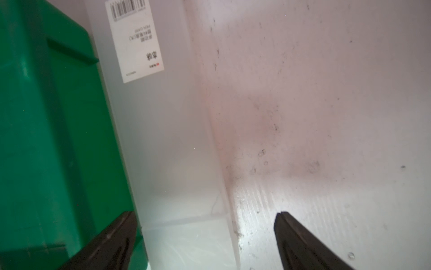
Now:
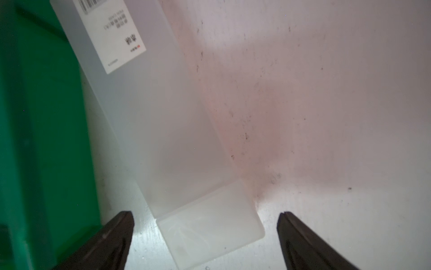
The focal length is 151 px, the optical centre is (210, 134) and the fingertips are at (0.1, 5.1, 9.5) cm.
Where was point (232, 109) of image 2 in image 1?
[256, 102]
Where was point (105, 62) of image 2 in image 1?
[124, 72]
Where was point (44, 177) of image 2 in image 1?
[90, 195]
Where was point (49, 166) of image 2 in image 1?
[92, 184]
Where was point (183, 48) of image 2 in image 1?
[199, 49]
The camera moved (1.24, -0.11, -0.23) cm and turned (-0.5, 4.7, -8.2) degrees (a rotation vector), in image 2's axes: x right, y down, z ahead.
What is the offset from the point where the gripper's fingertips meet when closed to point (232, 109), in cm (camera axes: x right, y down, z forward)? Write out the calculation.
In image 1: (256, 102)
Lens distortion: small
Without the rotation = (256, 102) rotated by (0.5, -4.7, 8.2) degrees = (247, 107)
Shift in x = 247 - 232 = 15 px
Pixels from centre = 247 - 210 = 37 px
Depth = (focal length · move right - pixels from centre · move ahead) / shift = (151 · 1.24 - 37 · (-0.23)) / 15 = (187.24 - (-8.51)) / 15 = 195.75 / 15 = 13.1 cm
Right of the camera = (x - centre x) · depth / focal length = (232 - 210) · 13.1 / 151 = 1.9 cm
Down from the camera = (y - centre y) · depth / focal length = (109 - 134) · 13.1 / 151 = -2.2 cm
Offset = (right, down, depth) - fingertips = (1.9, -2.2, 13.1) - (0.1, 5.1, 9.5) = (1.8, -7.3, 3.6) cm
Between the fingers? no
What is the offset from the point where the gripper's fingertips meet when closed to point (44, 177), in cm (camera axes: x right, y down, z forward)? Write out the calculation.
In image 1: (90, 195)
Lens distortion: small
Without the rotation = (90, 195) rotated by (0.5, -4.7, 8.2) degrees = (61, 178)
Shift in x = 61 - 44 = 17 px
Pixels from centre = 61 - 210 = -149 px
Depth = (focal length · move right - pixels from centre · move ahead) / shift = (151 · 1.24 - (-149) · (-0.23)) / 17 = (187.24 - 34.27) / 17 = 152.97 / 17 = 9.0 cm
Right of the camera ≈ -9.9 cm
Down from the camera ≈ 2.4 cm
Offset = (right, down, depth) - fingertips = (-9.9, 2.4, 9.0) - (0.1, 5.1, 9.5) = (-10.0, -2.7, -0.5) cm
Between the fingers? no
